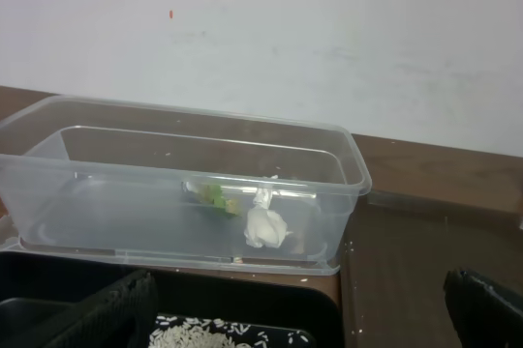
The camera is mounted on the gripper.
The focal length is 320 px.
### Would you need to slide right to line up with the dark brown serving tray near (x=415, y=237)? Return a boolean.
True

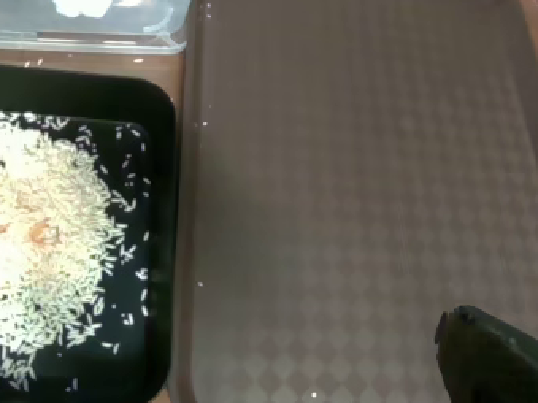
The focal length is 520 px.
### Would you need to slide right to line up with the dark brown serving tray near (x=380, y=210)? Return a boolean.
True

